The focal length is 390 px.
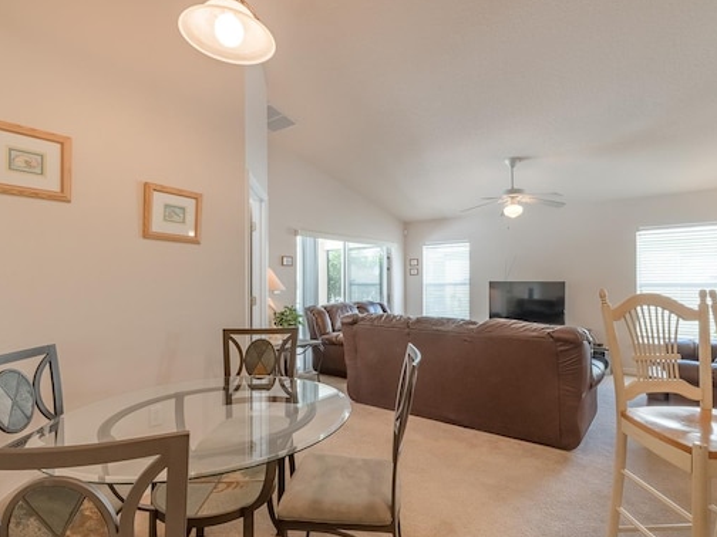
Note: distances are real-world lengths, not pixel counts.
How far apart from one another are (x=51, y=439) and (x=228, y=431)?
0.64 metres

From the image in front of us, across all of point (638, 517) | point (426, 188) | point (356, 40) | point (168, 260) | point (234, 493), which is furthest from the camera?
point (426, 188)

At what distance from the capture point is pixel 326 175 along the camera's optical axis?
19.1 feet

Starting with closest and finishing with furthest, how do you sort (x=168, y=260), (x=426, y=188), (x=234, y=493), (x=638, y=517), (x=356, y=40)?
(x=234, y=493)
(x=638, y=517)
(x=168, y=260)
(x=356, y=40)
(x=426, y=188)

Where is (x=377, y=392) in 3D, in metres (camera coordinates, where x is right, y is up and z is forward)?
(0.18, -1.20, 3.66)

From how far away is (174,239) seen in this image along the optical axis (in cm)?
253

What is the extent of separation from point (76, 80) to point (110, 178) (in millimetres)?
516

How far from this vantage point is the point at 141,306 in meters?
2.35

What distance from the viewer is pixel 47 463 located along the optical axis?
66 centimetres

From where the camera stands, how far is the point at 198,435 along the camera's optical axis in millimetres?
1553

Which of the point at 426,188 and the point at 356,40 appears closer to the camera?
the point at 356,40

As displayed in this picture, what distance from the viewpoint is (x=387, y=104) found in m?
3.80

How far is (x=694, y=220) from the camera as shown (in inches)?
194

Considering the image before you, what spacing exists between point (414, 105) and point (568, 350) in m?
2.58

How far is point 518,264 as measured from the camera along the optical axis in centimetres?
626

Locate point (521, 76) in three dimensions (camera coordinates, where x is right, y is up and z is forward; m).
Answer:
(1.31, 1.55, 3.15)

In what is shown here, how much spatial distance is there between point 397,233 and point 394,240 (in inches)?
7.2

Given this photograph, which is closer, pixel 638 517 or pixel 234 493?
pixel 234 493

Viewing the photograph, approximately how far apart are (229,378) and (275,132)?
344 centimetres

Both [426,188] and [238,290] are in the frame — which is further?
[426,188]

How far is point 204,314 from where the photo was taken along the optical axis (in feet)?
8.89

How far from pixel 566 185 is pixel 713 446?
467 cm

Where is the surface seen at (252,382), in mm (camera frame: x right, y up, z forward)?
(-628, -681, 2264)
